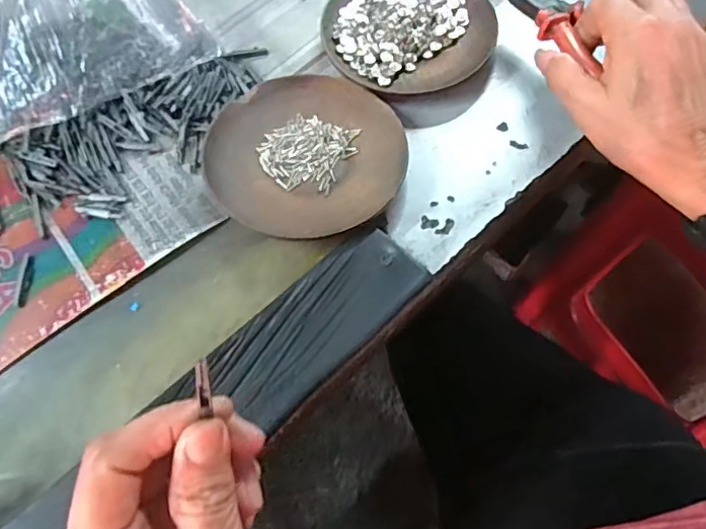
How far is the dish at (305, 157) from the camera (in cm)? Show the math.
Opposite edges: (202, 157), (408, 157)
Actual size: about 12.2 cm
Size in pixels = 408 - 202 = 206 px
Focal length: about 560 px
Distance from the camera = focal length * actual size / size in pixels = 560 * 12.2 / 206 = 33.2 cm
